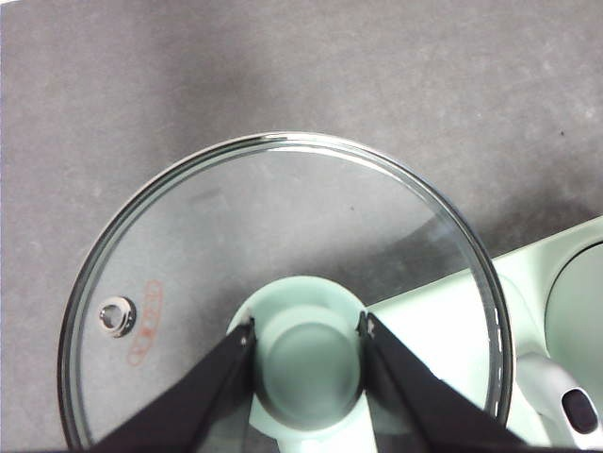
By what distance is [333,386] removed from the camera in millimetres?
102

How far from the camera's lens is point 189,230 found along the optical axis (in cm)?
36.2

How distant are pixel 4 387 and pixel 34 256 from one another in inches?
4.08

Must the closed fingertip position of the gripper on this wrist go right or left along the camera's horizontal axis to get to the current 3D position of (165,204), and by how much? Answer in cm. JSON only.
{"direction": "left", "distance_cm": 5.2}

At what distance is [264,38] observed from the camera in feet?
1.367

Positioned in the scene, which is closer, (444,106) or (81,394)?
(81,394)

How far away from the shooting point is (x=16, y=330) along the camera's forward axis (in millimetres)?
341

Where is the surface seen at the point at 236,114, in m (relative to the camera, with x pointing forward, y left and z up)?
(0.397, 0.067, 0.104)

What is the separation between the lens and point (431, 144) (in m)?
0.408

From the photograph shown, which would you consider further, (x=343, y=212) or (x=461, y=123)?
(x=461, y=123)

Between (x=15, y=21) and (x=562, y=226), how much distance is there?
0.545 meters

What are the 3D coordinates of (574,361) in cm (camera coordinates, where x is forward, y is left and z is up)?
(29.3, -18.1, -9.2)

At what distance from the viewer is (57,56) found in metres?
0.393

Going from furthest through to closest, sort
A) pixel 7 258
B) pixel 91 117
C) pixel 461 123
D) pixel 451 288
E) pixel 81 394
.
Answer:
pixel 461 123
pixel 91 117
pixel 7 258
pixel 451 288
pixel 81 394

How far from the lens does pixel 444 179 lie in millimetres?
402

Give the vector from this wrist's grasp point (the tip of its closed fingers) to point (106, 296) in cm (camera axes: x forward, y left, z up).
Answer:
(1.9, 6.7, 0.7)

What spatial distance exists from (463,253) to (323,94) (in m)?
0.290

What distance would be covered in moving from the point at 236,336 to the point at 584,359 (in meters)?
0.273

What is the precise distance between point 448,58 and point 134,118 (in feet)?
1.008

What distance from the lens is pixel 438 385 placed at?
83 millimetres

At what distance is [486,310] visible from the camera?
154 mm

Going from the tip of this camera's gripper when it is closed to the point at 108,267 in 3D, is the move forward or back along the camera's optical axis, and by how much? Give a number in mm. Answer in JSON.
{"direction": "forward", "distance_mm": 21}

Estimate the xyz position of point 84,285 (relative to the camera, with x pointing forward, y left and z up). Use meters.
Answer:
(0.142, 0.074, -0.019)

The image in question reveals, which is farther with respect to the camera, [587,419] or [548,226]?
[548,226]

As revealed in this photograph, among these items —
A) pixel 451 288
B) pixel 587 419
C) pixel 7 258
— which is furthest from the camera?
pixel 7 258

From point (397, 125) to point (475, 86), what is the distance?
0.092 metres

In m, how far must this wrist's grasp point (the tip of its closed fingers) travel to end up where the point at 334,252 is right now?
0.257
